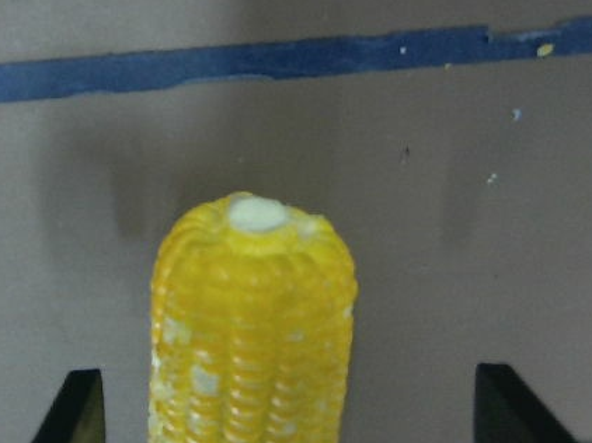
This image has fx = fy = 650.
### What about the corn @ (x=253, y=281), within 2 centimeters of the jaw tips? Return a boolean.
False

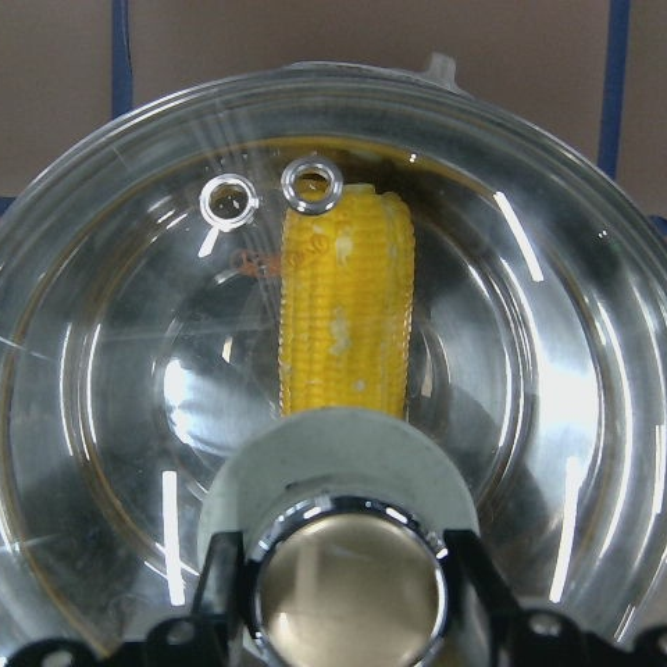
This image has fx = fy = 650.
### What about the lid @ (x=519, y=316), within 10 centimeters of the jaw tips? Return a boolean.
False

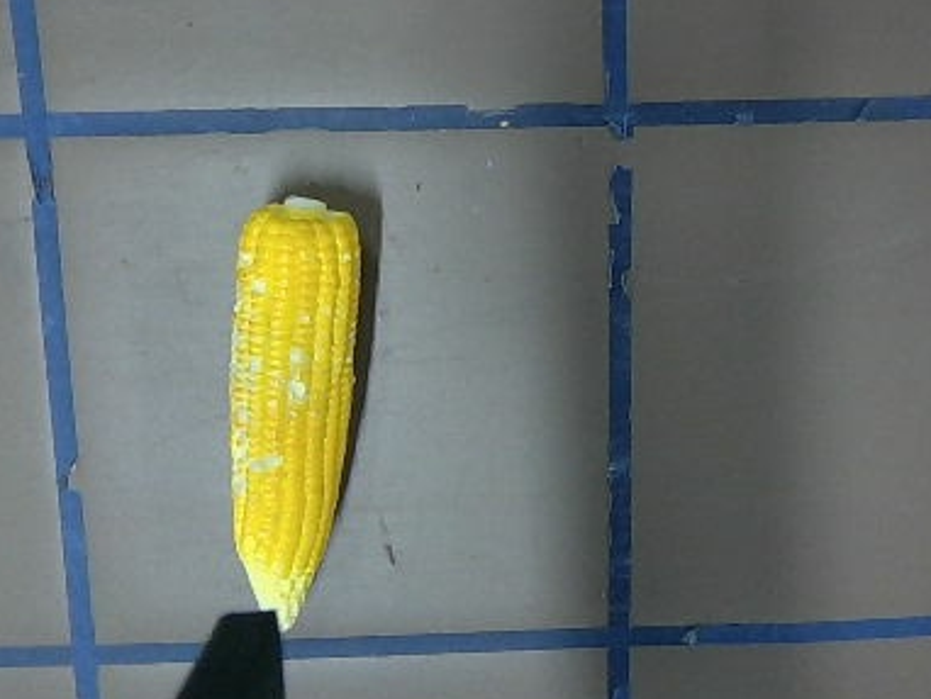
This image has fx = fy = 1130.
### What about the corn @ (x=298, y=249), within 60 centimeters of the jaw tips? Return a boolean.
True

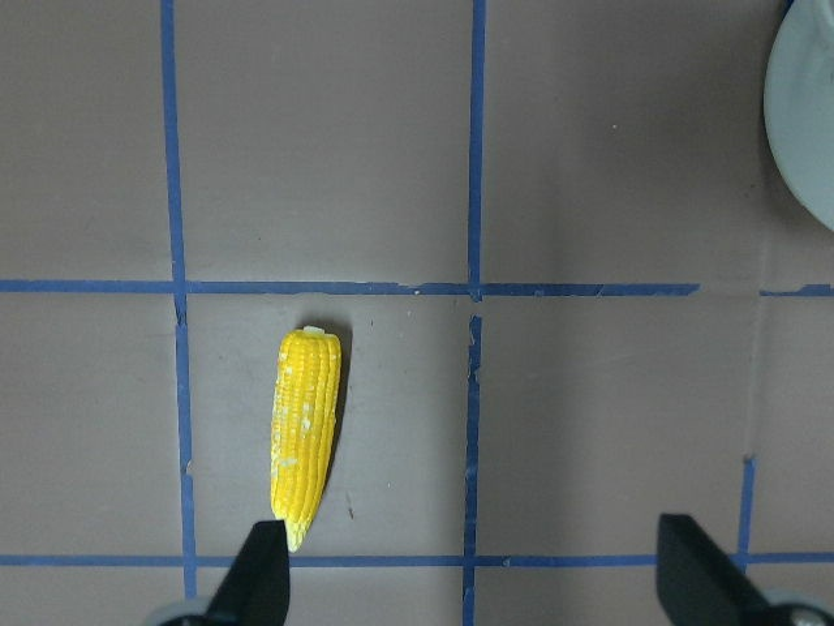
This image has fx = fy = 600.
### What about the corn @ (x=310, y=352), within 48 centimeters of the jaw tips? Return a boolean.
True

